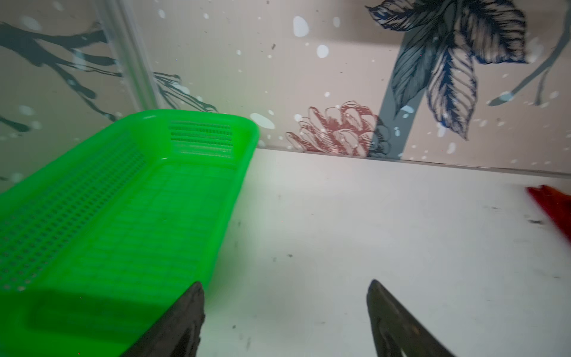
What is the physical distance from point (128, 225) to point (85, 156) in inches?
4.54

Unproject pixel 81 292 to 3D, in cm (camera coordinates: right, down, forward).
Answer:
(-25.1, 13.7, 24.7)

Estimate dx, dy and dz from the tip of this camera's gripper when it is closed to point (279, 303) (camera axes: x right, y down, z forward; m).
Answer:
(-0.006, 0.101, 0.158)

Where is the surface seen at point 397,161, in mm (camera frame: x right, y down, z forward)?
(301, -33, 533)

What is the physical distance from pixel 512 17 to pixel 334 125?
0.35 m

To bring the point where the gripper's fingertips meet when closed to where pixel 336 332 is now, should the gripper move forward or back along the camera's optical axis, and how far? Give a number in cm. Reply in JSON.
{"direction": "forward", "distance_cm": 13.9}

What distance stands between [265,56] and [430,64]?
0.34 meters

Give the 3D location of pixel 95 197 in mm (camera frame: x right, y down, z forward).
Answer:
(-299, 34, 318)

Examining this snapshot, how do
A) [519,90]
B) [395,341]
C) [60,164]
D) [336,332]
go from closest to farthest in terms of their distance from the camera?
[395,341], [336,332], [60,164], [519,90]

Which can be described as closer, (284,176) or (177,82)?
(284,176)

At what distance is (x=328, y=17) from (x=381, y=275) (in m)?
0.43

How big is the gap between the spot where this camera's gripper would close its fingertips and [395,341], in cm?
4.7

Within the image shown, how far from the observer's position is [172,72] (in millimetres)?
457

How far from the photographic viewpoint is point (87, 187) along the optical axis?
12.05 inches

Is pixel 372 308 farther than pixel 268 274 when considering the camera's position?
No

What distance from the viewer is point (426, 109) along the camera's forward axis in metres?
0.46

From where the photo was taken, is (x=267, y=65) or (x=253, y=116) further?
(x=253, y=116)

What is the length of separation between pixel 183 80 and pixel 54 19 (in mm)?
199

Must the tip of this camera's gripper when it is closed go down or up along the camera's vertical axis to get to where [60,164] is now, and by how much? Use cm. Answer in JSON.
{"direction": "up", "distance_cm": 6.3}

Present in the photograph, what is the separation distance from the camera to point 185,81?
46.7 cm

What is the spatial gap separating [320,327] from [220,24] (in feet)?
1.65

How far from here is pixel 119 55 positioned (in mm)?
408

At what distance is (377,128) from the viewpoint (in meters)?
0.50

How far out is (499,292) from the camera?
0.27 meters

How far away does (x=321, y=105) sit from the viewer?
0.48 metres

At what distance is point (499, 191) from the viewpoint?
0.42 meters

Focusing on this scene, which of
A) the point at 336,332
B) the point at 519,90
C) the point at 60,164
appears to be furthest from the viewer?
the point at 519,90
